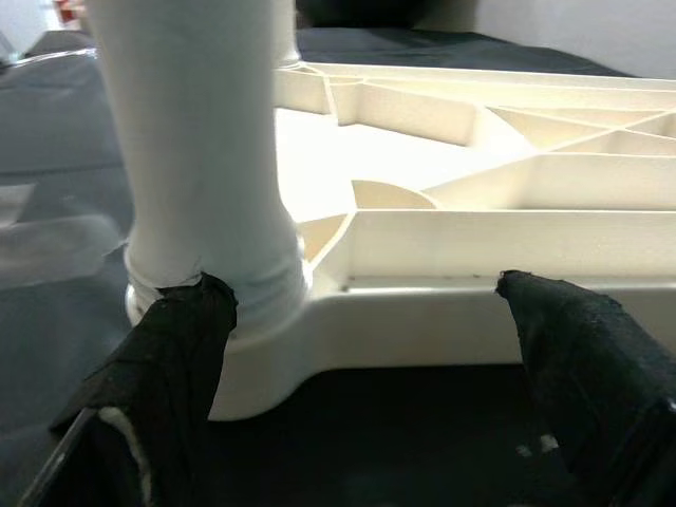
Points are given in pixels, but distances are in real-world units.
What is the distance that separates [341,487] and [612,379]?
0.084 meters

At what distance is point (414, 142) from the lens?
0.278 m

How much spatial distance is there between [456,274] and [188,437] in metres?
0.100

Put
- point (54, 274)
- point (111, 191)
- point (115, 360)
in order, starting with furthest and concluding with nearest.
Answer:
point (111, 191) → point (54, 274) → point (115, 360)

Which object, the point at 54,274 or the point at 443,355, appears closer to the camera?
the point at 443,355

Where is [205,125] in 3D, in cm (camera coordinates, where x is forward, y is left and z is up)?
(8.3, 2.6, 2.5)

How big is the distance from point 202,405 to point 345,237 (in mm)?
71

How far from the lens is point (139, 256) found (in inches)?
3.85

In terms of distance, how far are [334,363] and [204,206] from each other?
76 millimetres

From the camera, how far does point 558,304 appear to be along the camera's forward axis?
0.079 m

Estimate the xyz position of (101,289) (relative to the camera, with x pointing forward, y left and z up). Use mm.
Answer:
(187, 104, -15)

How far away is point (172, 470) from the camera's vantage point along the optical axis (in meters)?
0.068

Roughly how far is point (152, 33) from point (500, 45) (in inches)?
36.46

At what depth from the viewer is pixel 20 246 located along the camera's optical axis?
21.1 centimetres

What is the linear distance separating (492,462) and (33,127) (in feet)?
1.322

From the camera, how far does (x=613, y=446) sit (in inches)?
2.50

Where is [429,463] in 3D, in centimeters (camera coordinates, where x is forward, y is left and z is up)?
(12.8, -2.6, -6.2)

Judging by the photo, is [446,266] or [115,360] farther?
[446,266]

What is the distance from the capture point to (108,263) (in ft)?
0.666

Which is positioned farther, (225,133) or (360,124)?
(360,124)

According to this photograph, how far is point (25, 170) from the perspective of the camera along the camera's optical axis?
28.2 centimetres

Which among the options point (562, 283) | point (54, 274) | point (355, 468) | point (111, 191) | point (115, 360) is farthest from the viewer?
point (111, 191)

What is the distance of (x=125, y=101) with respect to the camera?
81 millimetres
